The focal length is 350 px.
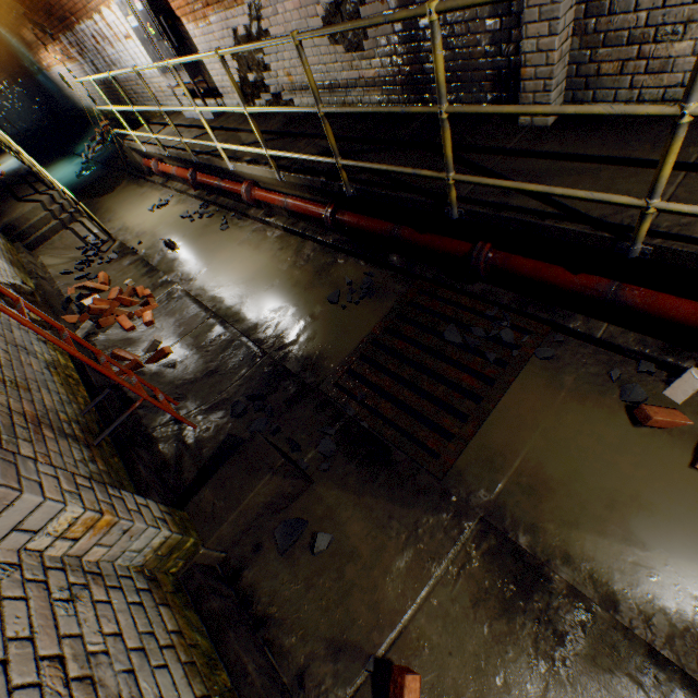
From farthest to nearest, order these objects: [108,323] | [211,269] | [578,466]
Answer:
[211,269] → [108,323] → [578,466]

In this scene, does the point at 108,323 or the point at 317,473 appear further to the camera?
the point at 108,323

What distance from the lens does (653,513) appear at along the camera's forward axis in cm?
210

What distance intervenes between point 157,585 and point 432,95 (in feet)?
15.8

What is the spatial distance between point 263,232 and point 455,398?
4.18m

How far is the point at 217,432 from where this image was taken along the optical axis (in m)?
3.18

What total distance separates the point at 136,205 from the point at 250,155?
4926mm

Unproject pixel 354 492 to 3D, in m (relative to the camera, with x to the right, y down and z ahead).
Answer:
(0.04, 1.06, 2.59)

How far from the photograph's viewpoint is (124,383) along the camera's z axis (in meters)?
2.61

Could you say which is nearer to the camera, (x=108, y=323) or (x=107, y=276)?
(x=108, y=323)

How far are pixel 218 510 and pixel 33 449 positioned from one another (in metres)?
1.11

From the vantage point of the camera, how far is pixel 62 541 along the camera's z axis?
1.52 m

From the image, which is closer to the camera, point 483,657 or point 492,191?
point 483,657

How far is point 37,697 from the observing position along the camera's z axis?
3.41ft

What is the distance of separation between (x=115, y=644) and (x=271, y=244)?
4.79m

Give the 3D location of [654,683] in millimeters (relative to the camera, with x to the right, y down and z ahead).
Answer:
(1446, 1580, 1649)

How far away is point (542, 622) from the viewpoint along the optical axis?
1885 millimetres

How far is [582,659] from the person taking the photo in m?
1.76

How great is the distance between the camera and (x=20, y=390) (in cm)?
245

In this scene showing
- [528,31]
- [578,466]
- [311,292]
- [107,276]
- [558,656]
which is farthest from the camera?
[107,276]

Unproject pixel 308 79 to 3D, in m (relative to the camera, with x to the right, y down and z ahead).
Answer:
(-0.33, -2.19, 2.83)

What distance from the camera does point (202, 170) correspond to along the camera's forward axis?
6652 mm

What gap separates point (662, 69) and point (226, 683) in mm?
4621
